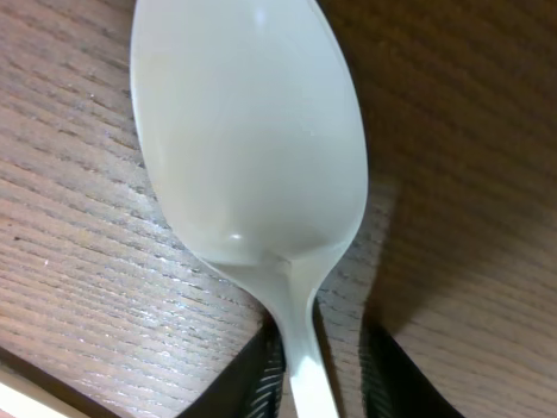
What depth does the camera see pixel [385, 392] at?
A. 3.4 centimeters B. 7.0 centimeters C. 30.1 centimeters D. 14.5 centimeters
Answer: B.
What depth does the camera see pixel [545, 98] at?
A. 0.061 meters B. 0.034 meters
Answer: A.
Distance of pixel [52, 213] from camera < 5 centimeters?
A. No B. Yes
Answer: A.
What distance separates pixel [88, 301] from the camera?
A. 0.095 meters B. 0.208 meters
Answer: A.
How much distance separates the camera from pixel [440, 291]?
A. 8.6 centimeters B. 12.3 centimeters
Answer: A.
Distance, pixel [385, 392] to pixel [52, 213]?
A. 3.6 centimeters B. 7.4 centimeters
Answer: B.
